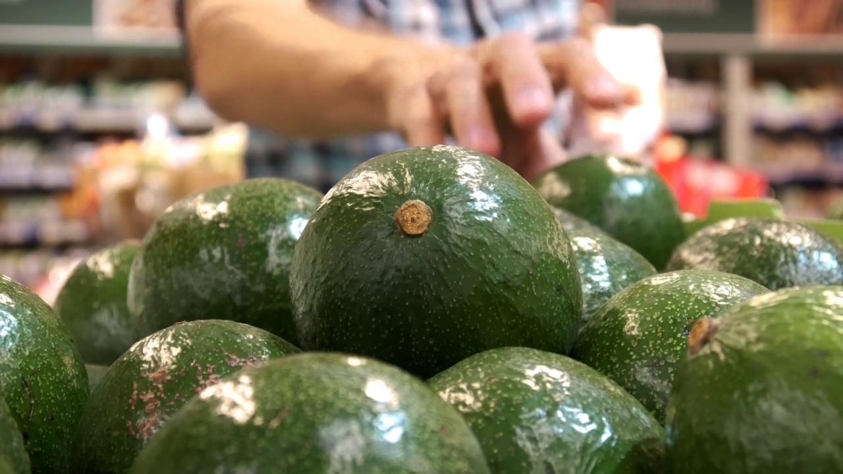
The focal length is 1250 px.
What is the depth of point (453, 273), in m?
0.37
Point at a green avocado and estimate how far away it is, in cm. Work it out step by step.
Location: (434, 263)
Edges: (292, 263), (575, 264)
Span in the image = sqrt((575 - 292)^2 + (264 - 263)^2) = 283 px
Physical span ≈ 8.5 cm
Distance from the camera = focal length * physical span / span in the image = 1250 * 8.5 / 283 = 37.5 cm
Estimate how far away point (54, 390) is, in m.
0.37
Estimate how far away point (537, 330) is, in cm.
37.8
